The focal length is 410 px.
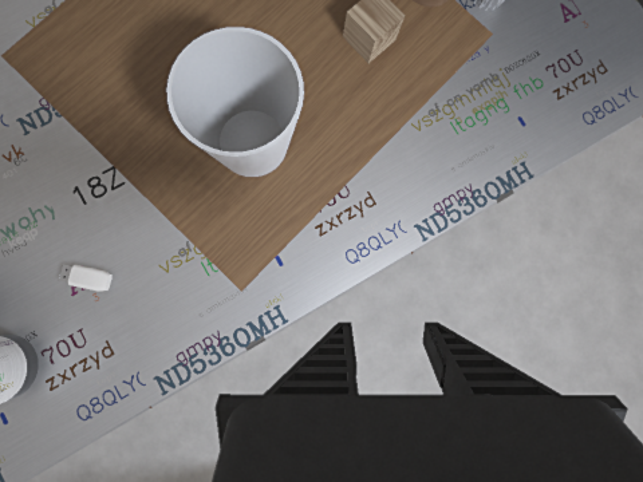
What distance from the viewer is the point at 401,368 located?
0.978 meters

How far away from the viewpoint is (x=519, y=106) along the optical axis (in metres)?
0.393

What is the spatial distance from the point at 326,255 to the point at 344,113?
0.133 m

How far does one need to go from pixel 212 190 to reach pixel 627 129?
3.813 ft

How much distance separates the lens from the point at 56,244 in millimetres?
356

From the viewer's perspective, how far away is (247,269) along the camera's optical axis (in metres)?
0.362

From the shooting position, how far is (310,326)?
97.8 cm

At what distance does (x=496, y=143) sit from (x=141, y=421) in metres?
0.937

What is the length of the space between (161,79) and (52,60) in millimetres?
100

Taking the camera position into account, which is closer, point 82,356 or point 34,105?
point 82,356

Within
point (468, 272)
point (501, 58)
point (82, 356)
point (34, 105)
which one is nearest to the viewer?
point (82, 356)

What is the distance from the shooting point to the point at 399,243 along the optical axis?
372mm

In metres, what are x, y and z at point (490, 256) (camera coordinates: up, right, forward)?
(-0.038, 0.416, 1.021)

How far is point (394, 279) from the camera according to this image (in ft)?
3.288

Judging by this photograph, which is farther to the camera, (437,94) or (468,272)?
(468,272)

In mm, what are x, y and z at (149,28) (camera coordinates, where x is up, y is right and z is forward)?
(198, -160, 383)

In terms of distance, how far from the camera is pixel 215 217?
366mm
